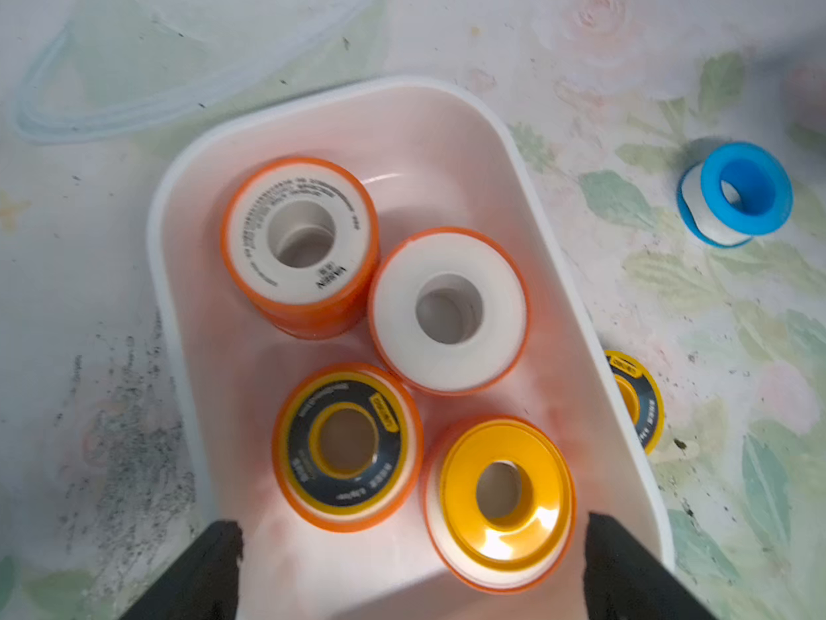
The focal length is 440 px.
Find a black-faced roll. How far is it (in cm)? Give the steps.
Pixel: (348, 445)
Edges: (273, 447), (422, 447)
Size in the image = 422 − 273 = 149 px
True size ≈ 6.5 cm
Depth = focal length × true size ÷ size in the image = 440 × 6.5 ÷ 149 = 19.2 cm
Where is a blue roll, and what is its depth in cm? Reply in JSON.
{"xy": [746, 189], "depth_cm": 27.1}
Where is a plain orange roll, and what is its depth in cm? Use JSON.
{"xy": [450, 310], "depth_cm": 22.6}
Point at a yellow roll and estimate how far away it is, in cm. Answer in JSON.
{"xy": [500, 505], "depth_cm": 20.6}
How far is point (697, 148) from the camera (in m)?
0.287
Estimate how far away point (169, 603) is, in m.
0.070
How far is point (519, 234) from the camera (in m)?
0.215
